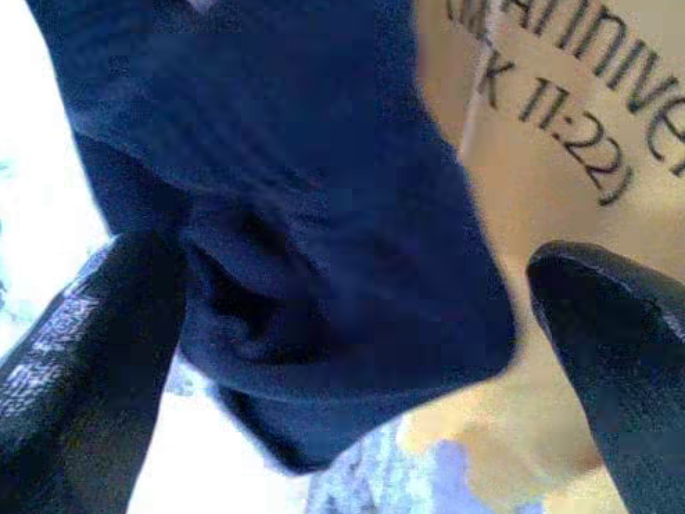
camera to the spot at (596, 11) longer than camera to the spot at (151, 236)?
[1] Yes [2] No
1
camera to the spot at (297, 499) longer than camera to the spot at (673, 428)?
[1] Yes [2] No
1
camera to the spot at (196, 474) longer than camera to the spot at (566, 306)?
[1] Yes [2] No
1
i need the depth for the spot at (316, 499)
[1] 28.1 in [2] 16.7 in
1
